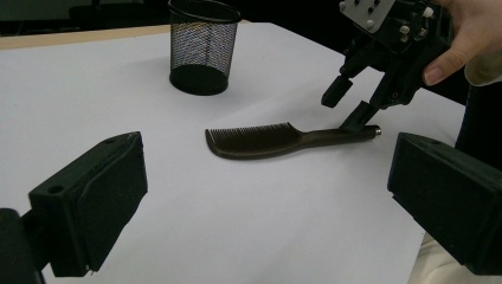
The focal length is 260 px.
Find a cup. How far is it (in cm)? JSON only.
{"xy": [204, 19], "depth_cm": 27.8}
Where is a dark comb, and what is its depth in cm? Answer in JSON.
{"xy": [258, 142], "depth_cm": 28.1}
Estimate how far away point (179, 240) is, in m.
0.187
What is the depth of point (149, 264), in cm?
17.0
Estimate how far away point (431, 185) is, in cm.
7.6
